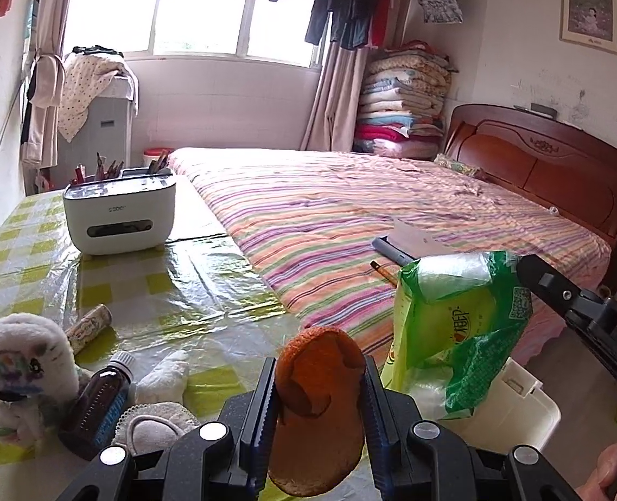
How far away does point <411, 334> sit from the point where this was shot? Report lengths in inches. 8.5 inches
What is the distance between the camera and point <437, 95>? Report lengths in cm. 255.5 centimeters
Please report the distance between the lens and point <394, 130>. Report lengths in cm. 255.0 centimeters
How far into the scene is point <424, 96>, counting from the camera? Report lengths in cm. 251.8 centimeters
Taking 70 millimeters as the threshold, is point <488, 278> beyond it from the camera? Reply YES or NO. YES
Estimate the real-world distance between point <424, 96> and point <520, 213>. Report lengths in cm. 159.9 centimeters
